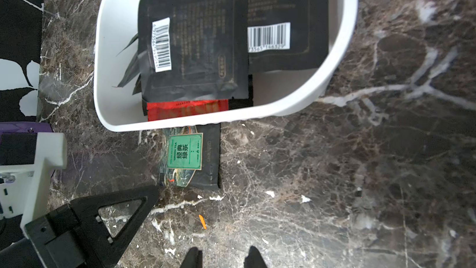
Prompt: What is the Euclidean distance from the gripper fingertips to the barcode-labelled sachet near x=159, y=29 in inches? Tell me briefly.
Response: Approximately 6.1 inches.

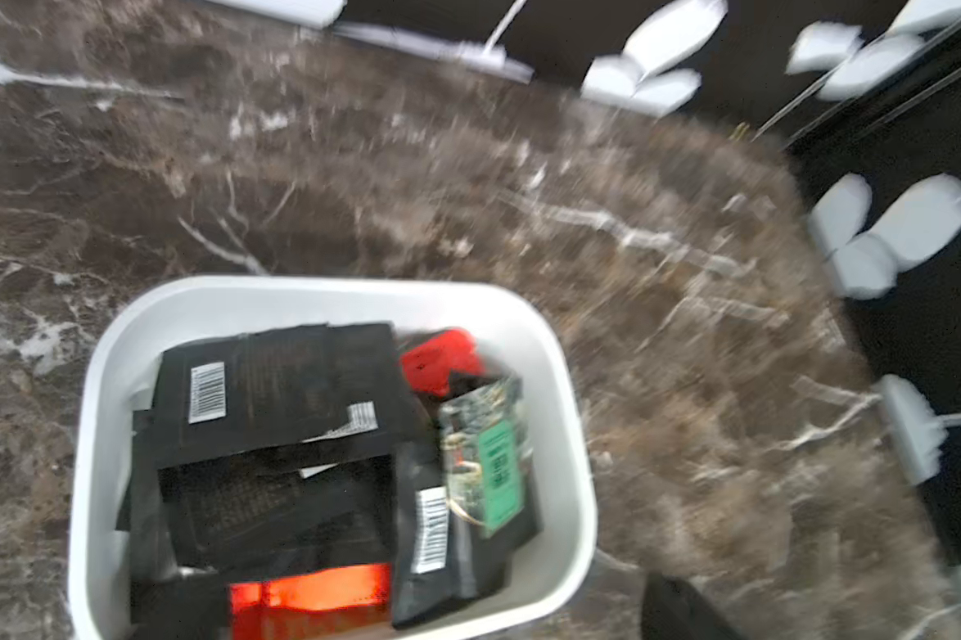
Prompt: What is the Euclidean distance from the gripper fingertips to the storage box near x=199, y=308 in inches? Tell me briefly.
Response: Approximately 8.8 inches.

